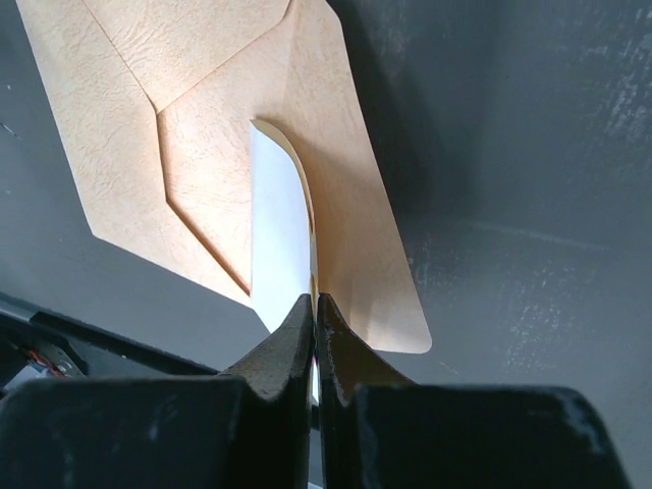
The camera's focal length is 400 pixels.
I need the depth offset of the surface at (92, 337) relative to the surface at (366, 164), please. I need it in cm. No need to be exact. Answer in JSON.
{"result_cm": 23}
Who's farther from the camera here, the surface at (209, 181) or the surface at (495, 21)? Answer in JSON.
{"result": "surface at (209, 181)"}
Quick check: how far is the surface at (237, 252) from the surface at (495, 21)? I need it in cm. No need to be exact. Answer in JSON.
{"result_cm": 14}
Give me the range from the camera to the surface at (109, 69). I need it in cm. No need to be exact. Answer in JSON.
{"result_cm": 15}
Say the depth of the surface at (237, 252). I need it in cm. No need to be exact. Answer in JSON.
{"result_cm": 20}
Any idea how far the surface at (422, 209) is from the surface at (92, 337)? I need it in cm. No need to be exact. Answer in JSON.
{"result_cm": 35}
